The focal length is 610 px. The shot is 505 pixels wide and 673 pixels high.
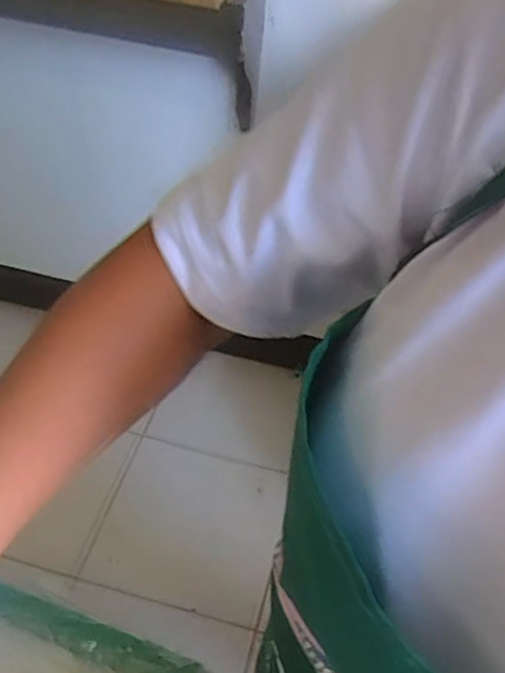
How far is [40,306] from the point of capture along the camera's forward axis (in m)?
1.712

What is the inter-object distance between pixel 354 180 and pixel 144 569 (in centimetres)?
116.6

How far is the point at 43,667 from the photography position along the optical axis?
50.2cm

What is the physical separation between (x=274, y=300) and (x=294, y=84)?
1.104 meters

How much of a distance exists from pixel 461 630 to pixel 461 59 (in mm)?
181

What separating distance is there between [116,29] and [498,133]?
927 mm

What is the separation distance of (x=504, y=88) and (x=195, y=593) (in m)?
1.245

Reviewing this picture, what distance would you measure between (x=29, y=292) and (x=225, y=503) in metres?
0.827

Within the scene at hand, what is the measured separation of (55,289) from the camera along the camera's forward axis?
1655mm

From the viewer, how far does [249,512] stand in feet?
4.435

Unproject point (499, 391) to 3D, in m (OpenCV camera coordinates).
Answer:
(0.073, 0.018, 0.182)

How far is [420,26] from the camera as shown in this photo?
229 millimetres

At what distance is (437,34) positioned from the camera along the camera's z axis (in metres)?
0.220

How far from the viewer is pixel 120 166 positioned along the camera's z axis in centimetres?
151.4

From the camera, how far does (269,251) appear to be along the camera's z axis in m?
0.281

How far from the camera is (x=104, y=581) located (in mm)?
1194

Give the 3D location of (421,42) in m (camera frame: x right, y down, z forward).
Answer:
(0.058, -0.098, 0.228)

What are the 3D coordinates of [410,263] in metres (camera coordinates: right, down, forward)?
(0.060, -0.025, 0.239)
